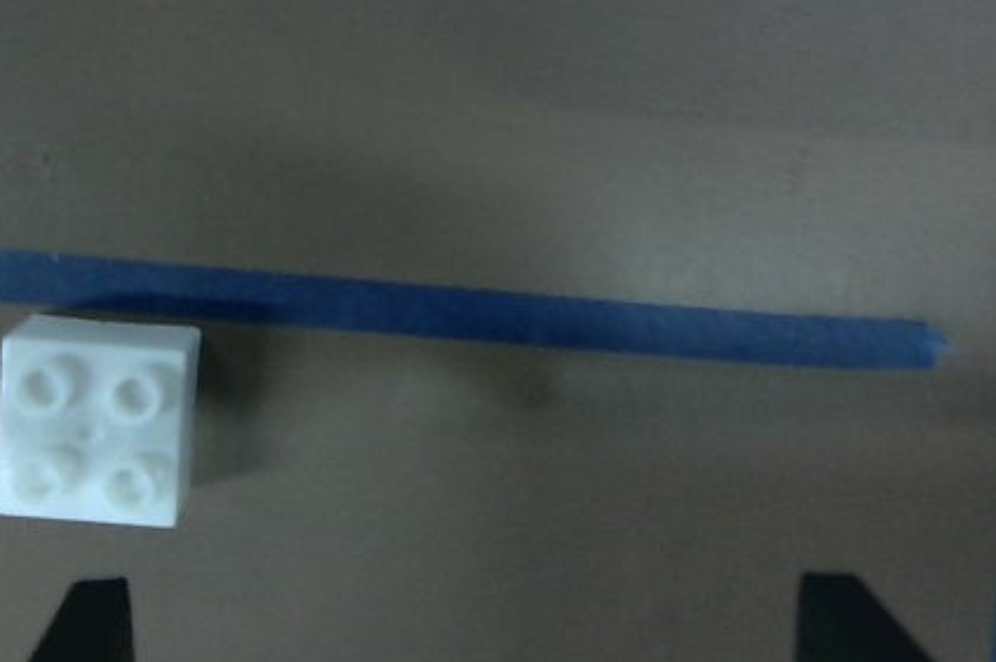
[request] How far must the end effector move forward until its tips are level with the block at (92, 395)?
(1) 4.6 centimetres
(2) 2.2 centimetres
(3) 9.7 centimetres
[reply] 2
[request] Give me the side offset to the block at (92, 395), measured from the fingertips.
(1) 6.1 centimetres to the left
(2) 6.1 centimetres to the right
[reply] 1
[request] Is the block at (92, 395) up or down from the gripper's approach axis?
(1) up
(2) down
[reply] 1
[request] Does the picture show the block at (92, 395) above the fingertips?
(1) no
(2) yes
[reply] 2
